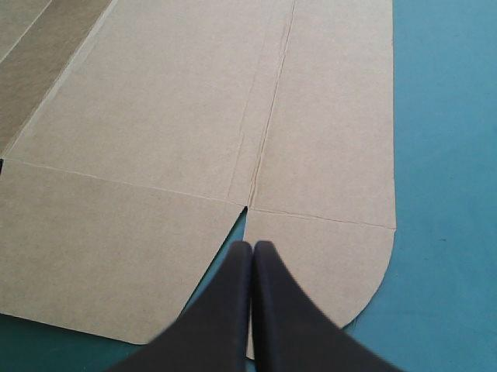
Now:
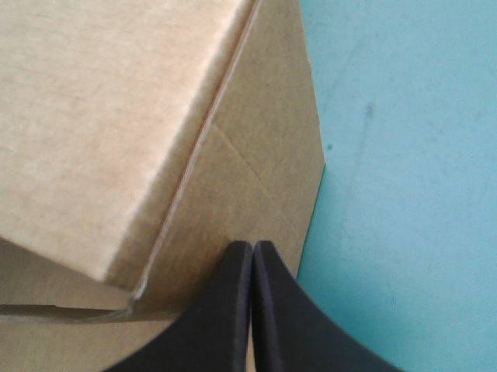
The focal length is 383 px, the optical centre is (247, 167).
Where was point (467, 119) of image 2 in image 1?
[383, 29]
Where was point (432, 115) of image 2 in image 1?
[360, 28]
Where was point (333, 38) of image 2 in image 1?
out of view
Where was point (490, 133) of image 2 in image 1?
[399, 35]
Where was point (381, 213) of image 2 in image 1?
[337, 80]
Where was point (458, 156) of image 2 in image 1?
[382, 47]
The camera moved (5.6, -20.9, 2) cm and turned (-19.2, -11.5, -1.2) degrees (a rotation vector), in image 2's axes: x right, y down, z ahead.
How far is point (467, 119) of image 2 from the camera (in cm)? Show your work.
In image 1: (383, 29)
Lens distortion: small
Corrected for the turn = (383, 29) rotated by (19.2, 11.5, 1.2) degrees = (529, -168)
Parallax in y = -168 − 119 = -287 px
Pixels from centre = -168 − 167 = -335 px
Depth = (focal length × move down − pixels from centre × move ahead) ÷ parallax = (383 × (-20.9) − (-335) × 2) ÷ (-287) = (-8004.7 − (-670)) ÷ (-287) = -7334.7 ÷ (-287) = 25.6 cm
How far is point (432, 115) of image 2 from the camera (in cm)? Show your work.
In image 1: (360, 28)
Lens distortion: small
Corrected for the turn = (360, 28) rotated by (19.2, 11.5, 1.2) degrees = (494, -166)
Parallax in y = -166 − 115 = -281 px
Pixels from centre = -166 − 167 = -333 px
Depth = (focal length × move down − pixels from centre × move ahead) ÷ parallax = (383 × (-20.9) − (-333) × 2) ÷ (-281) = (-8004.7 − (-666)) ÷ (-281) = -7338.7 ÷ (-281) = 26.1 cm
